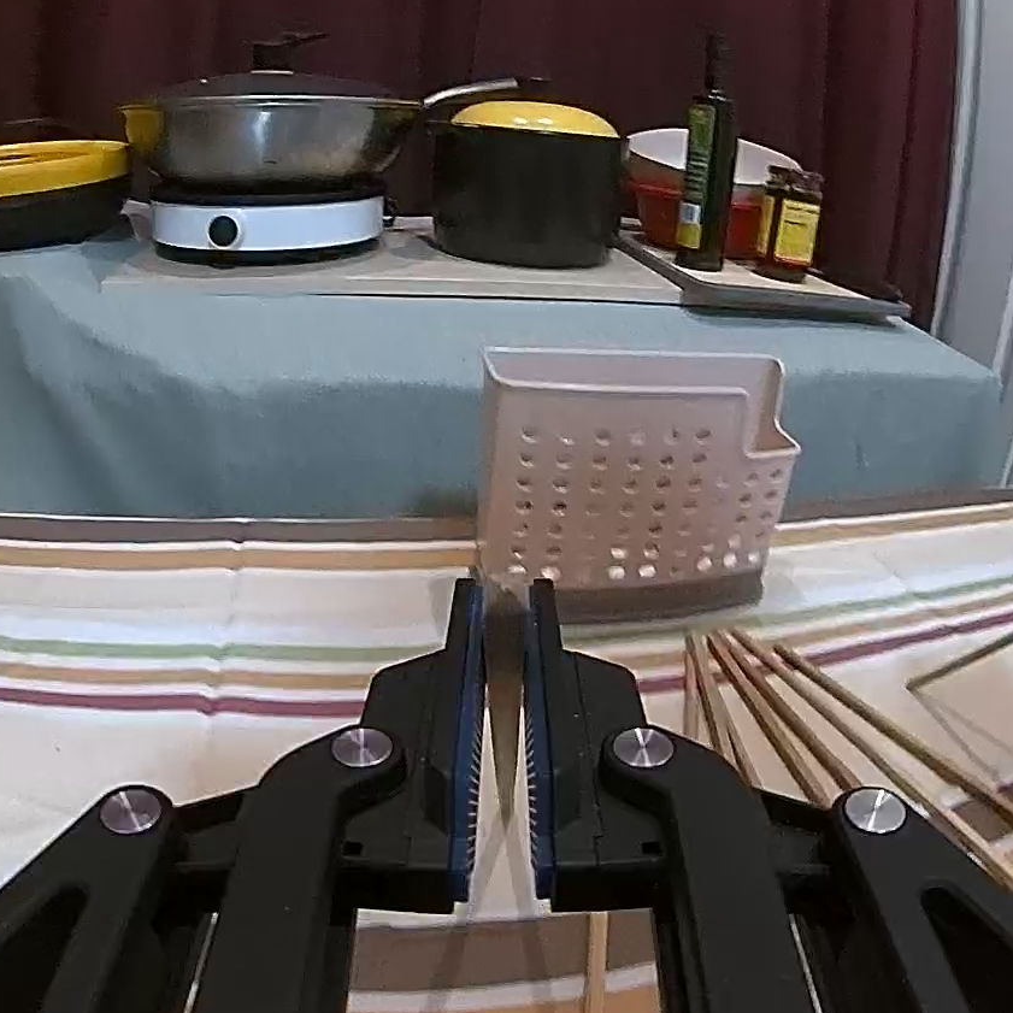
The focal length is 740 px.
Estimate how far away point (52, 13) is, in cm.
83.6
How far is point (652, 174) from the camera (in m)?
0.869
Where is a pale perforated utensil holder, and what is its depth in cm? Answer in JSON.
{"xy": [635, 476], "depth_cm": 39.2}
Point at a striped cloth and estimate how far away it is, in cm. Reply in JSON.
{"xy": [25, 666], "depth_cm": 32.5}
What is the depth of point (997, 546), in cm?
52.3
